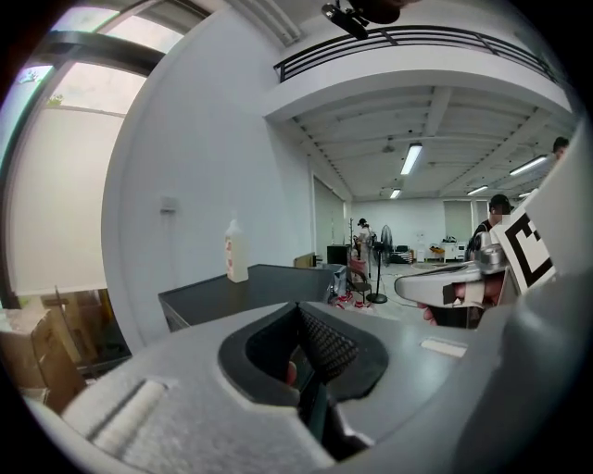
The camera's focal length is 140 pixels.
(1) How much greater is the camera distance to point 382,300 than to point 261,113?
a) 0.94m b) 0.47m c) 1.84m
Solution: a) 0.94m
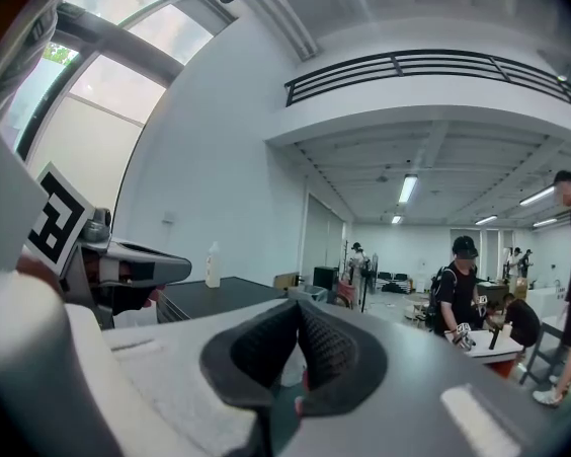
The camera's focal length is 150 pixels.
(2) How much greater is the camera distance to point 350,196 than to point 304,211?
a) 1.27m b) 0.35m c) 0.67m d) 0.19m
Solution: a) 1.27m
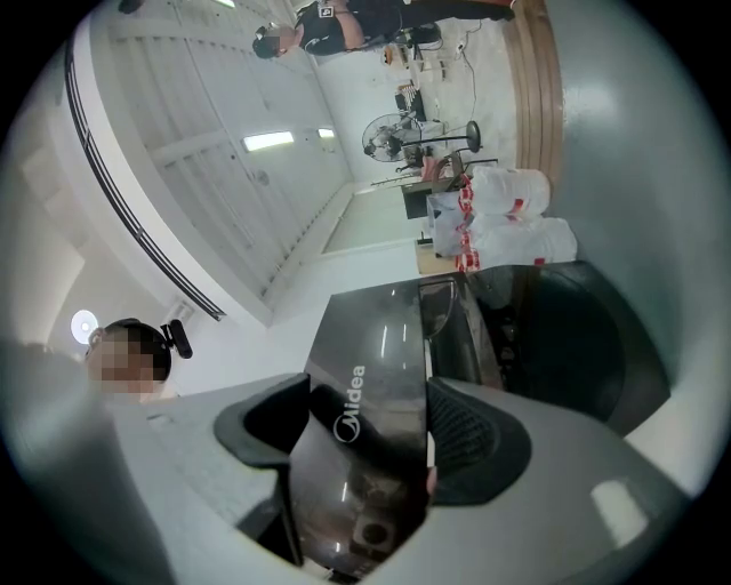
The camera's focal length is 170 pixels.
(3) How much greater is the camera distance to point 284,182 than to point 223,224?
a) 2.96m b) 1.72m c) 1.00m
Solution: c) 1.00m
